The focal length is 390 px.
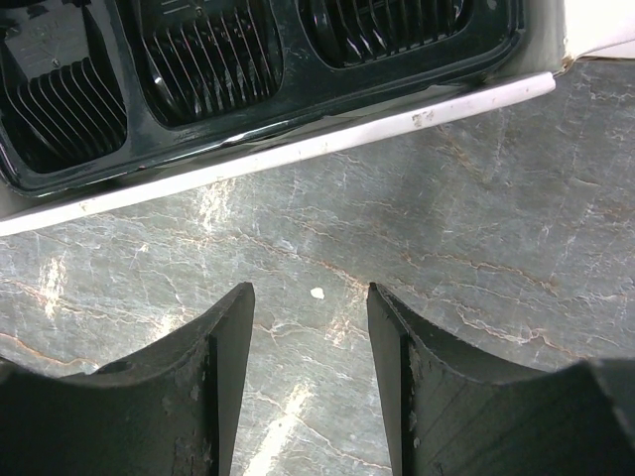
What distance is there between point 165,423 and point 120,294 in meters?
0.185

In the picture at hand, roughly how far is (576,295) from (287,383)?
15.7cm

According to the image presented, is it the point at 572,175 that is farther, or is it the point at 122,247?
the point at 122,247

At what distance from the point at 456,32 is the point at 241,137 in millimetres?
74

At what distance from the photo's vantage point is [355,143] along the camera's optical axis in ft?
0.397

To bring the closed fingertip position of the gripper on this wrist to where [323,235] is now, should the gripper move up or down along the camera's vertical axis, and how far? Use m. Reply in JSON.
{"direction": "up", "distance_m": 0.022}

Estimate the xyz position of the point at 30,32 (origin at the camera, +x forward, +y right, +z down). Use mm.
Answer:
(142, -106, -77)

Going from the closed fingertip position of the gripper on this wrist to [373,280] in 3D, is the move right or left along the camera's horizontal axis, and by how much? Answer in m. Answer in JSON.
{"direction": "right", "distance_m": 0.031}

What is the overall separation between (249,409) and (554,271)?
183mm

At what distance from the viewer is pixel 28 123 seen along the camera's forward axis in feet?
0.492

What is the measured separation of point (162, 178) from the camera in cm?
13.5

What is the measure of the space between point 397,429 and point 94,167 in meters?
0.135

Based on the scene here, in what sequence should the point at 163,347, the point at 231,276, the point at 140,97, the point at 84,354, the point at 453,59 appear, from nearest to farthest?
the point at 163,347 < the point at 453,59 < the point at 140,97 < the point at 231,276 < the point at 84,354

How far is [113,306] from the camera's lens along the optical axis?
22.7 cm

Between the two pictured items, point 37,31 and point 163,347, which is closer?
point 163,347

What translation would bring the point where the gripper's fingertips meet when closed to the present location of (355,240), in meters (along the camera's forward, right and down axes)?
(0.043, 0.022, -0.020)

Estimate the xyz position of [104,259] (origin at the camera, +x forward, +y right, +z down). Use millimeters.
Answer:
(219, -120, 12)

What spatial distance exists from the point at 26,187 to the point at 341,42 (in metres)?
0.131

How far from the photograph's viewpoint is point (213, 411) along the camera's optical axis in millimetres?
91

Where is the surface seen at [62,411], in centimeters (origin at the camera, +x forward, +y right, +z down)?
(4.2, -2.8, 1.9)

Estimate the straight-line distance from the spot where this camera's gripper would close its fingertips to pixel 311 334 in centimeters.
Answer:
7.0

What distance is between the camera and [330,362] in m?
0.214

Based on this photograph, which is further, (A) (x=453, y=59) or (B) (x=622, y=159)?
(B) (x=622, y=159)

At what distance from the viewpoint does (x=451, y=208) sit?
0.180 metres

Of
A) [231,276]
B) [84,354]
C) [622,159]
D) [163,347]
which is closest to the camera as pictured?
[163,347]

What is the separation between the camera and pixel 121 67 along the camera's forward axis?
0.134 meters

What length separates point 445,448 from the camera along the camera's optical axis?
0.065m
